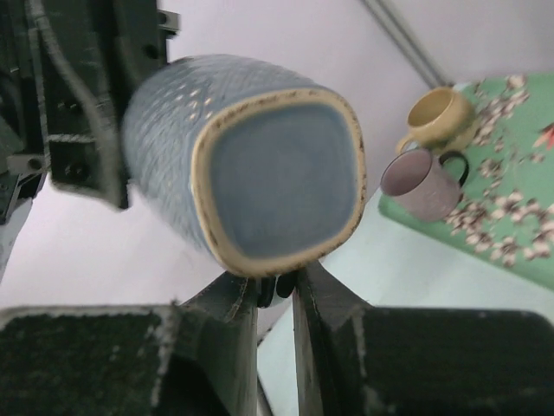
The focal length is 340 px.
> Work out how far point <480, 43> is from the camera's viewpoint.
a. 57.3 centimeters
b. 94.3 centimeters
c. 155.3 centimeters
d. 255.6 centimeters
a.
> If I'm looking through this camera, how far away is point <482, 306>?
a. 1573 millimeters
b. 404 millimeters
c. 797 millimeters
b.
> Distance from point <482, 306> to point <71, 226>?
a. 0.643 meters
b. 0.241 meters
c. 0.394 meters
a.
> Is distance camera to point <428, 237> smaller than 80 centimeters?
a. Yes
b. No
a.
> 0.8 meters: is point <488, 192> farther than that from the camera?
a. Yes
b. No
b.
